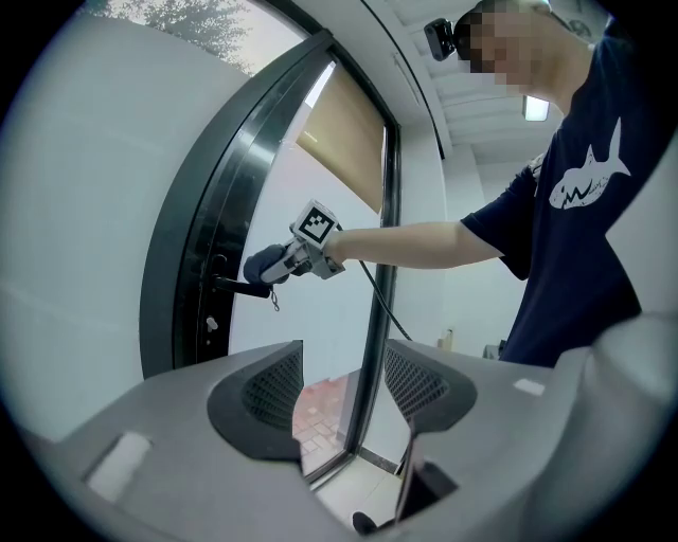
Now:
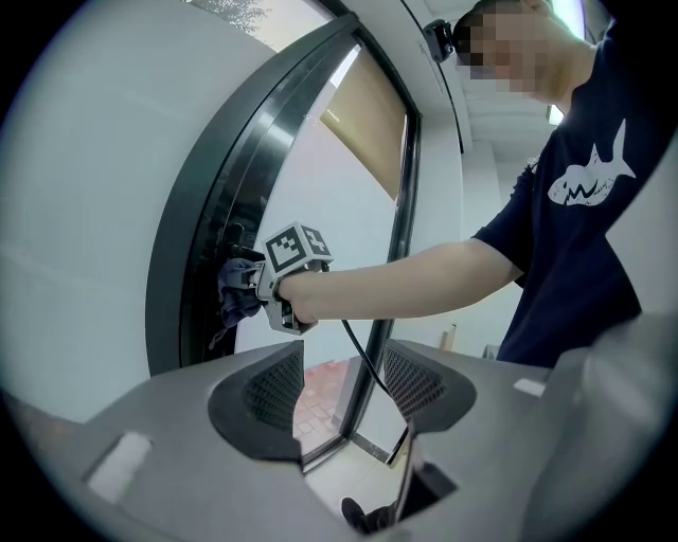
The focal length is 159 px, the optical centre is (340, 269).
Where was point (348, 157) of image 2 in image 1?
[327, 175]
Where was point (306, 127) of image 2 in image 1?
[284, 151]
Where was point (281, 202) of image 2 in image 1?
[263, 224]
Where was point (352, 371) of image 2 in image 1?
[352, 384]
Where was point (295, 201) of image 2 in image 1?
[277, 224]
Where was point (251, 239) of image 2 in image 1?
[236, 266]
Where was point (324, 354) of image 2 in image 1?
[320, 370]
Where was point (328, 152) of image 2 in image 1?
[308, 173]
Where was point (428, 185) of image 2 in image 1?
[411, 194]
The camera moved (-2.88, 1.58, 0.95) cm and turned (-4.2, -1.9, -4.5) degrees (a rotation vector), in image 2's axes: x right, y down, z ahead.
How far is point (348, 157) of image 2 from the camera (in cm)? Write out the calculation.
In image 1: (327, 175)
Lens distortion: too large to triangulate
Depth ≈ 52.8 cm
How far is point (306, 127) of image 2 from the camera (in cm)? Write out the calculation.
In image 1: (284, 151)
Lens distortion: too large to triangulate
Depth ≈ 38.4 cm
